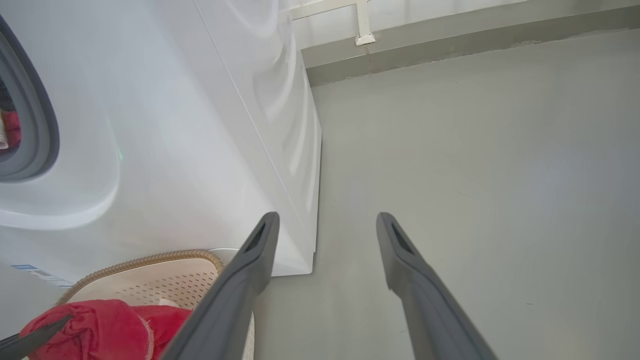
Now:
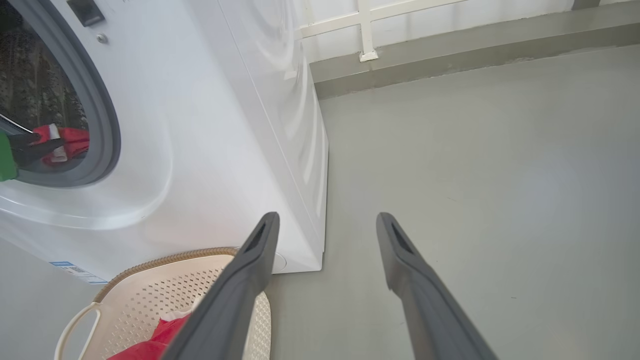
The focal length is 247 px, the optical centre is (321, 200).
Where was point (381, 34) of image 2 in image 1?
[379, 17]
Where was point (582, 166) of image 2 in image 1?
[600, 156]
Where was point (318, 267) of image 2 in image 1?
[308, 269]
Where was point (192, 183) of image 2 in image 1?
[146, 175]
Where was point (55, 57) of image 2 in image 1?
out of view
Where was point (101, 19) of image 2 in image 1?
out of view
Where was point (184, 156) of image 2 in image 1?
[130, 139]
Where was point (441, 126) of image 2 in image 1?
[443, 113]
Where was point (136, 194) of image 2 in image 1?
[86, 189]
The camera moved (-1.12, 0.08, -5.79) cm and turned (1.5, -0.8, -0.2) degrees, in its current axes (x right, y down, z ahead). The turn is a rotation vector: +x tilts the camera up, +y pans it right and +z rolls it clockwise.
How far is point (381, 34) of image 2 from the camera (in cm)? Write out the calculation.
Match in image 1: (379, 17)
Lens distortion: small
Corrected for the turn = (379, 17) rotated by (-1.5, 0.8, 0.2) degrees = (382, 26)
Disparity in y = 26 - 34 = -8 px, too small to triangulate
Estimated depth ≈ 108.9 cm
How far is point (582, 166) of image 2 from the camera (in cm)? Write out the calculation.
Match in image 1: (600, 156)
Lens distortion: too large to triangulate
Estimated depth ≈ 50.8 cm
